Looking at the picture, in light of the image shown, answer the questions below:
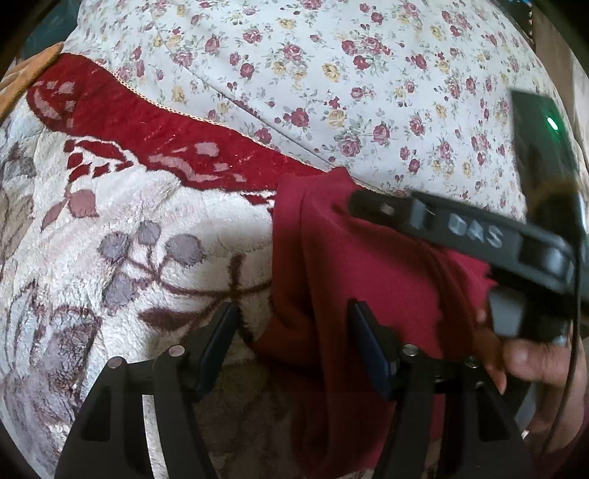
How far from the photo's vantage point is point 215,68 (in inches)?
8.32

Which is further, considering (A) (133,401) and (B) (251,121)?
(B) (251,121)

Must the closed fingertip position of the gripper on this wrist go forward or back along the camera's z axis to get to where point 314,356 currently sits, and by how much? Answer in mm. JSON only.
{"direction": "back", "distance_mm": 23}

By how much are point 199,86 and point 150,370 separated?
312 millimetres

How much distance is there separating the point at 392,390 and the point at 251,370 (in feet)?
0.24

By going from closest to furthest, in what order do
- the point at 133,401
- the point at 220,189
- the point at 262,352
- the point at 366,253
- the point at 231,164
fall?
1. the point at 133,401
2. the point at 262,352
3. the point at 366,253
4. the point at 220,189
5. the point at 231,164

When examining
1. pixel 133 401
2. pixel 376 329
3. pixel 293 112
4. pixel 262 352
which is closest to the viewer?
pixel 133 401

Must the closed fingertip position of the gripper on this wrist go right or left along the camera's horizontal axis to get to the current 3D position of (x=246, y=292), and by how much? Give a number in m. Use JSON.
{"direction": "left", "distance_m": 0.029}

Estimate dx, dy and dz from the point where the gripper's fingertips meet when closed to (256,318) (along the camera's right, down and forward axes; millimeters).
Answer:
(-21, 6, -7)

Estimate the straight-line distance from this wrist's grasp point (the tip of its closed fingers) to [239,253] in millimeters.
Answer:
51

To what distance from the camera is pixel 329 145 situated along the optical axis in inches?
10.65

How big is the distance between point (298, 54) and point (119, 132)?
0.24 m

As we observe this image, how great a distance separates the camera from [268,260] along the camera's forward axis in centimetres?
15.1

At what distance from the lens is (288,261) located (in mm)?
142

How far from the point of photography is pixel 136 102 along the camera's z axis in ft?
0.67

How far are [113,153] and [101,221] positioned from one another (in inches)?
4.67

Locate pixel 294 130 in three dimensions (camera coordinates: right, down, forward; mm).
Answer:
(-1, -148, 261)

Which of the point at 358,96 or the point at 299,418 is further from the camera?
the point at 358,96

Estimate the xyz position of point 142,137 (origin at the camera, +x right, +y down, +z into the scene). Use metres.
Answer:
(-0.181, -0.130, 0.202)

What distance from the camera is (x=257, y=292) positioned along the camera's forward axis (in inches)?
5.27

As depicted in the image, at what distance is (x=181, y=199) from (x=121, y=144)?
14.2 centimetres

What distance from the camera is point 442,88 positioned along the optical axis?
22.3cm

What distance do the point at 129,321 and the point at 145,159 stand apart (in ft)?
0.56

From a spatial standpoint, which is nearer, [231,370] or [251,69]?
[231,370]

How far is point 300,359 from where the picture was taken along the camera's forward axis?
0.353 feet

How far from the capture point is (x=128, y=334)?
0.300 ft

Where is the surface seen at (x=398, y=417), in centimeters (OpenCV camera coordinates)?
(2.9, 4.8, 4.5)
